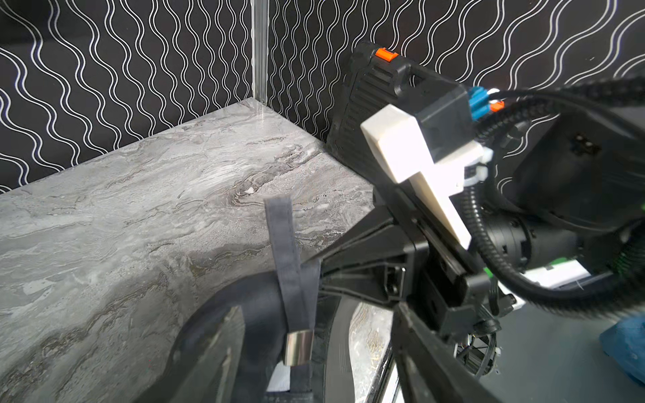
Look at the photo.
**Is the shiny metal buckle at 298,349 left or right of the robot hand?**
left

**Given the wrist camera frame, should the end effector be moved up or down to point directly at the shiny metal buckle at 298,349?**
down

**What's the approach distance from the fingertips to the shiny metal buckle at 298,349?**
25 millimetres

